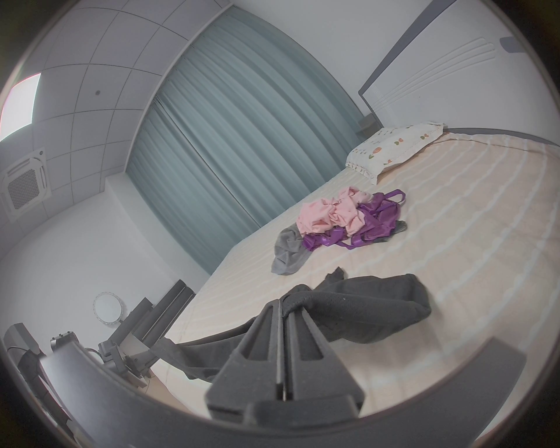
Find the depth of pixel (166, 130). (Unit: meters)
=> approx. 1.597 meters
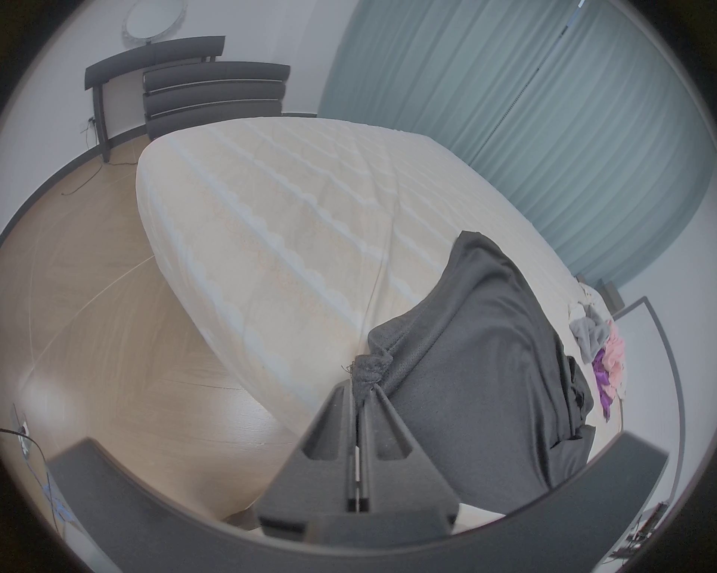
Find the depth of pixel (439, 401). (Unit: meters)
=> approx. 0.137 meters
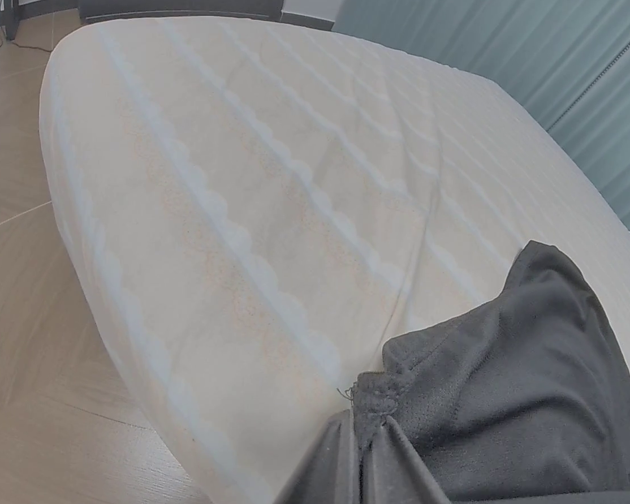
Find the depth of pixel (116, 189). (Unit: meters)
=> approx. 0.178 meters
